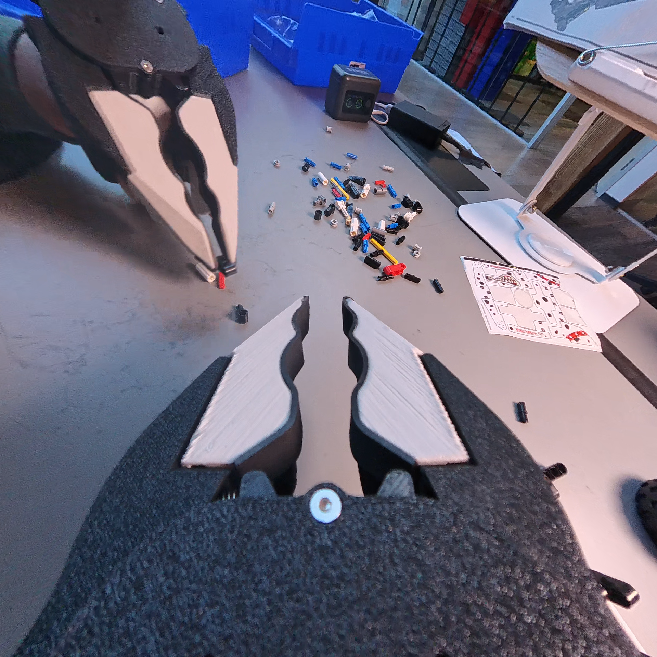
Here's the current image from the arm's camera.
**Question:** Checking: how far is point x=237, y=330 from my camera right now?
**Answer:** Its depth is about 198 millimetres.

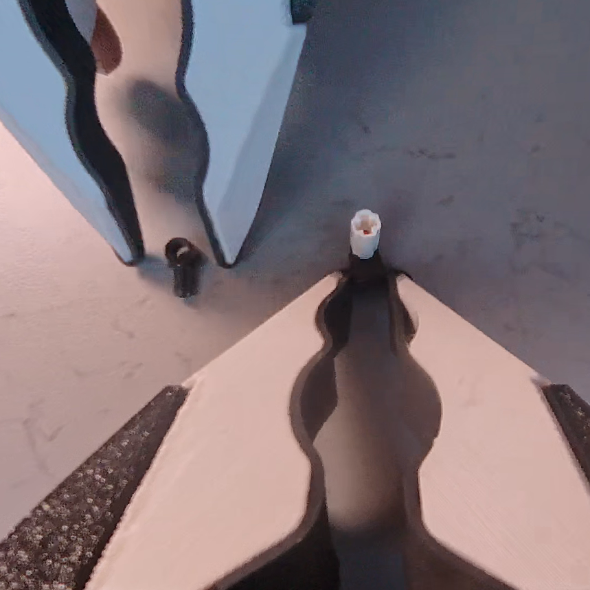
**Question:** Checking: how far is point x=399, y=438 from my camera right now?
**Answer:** Its depth is about 141 millimetres.

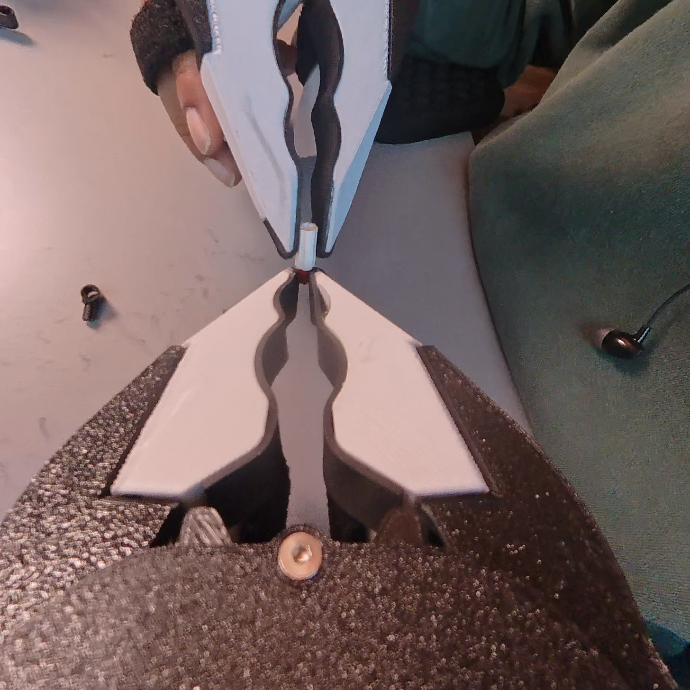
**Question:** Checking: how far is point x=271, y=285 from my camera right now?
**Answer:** Its depth is about 119 millimetres.

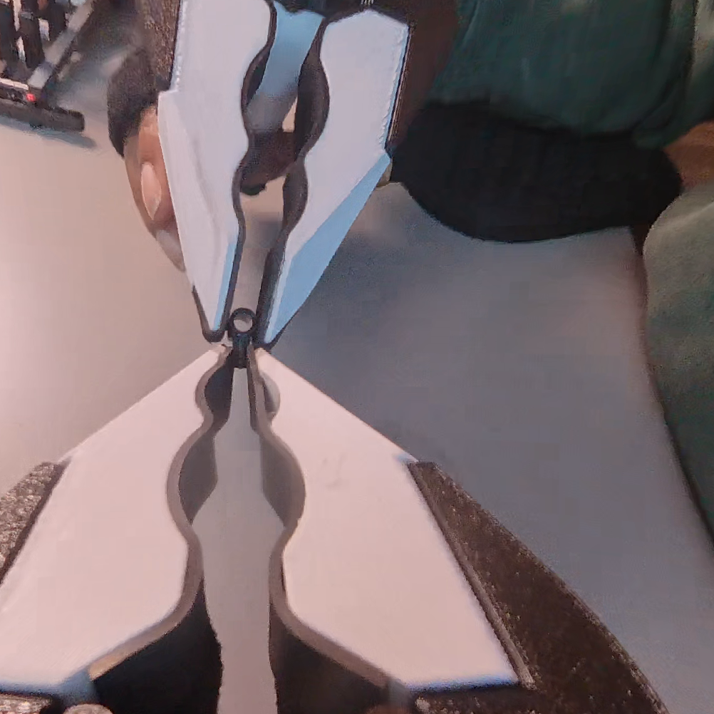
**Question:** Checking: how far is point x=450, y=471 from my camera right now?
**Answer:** Its depth is about 235 millimetres.

